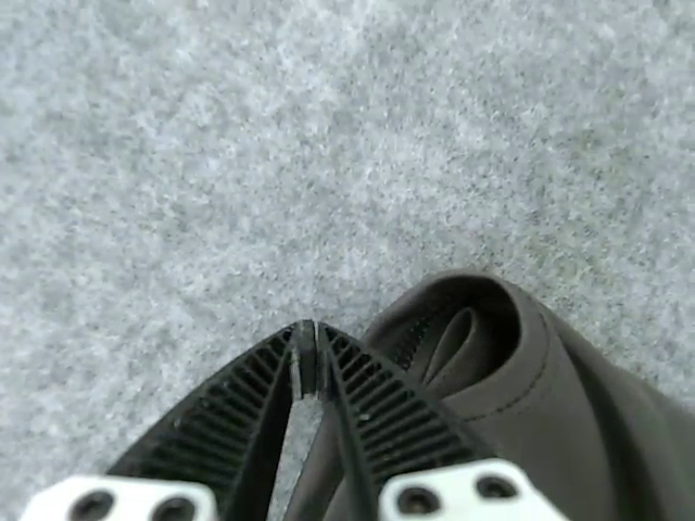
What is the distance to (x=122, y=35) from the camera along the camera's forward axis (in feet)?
0.400

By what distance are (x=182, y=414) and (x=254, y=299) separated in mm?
45

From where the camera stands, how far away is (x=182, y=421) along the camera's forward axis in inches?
3.53

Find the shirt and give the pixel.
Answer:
(520,380)

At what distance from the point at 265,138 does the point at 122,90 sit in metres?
0.037

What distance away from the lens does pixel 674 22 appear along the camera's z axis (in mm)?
139

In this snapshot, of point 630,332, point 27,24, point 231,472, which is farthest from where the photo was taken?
point 630,332

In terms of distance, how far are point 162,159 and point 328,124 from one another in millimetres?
43

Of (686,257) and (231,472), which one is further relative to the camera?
(686,257)

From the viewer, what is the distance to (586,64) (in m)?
0.138

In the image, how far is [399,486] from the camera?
7.2 centimetres

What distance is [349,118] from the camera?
130 mm

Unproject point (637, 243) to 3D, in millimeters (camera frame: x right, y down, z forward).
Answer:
(89, -3, 145)

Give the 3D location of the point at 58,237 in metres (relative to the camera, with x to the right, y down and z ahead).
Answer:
(-0.069, -0.004, 0.125)

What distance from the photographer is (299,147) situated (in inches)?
5.09

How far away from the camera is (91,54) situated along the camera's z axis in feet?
0.399

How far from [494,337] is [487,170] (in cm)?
4.6

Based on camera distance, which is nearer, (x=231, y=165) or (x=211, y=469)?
(x=211, y=469)
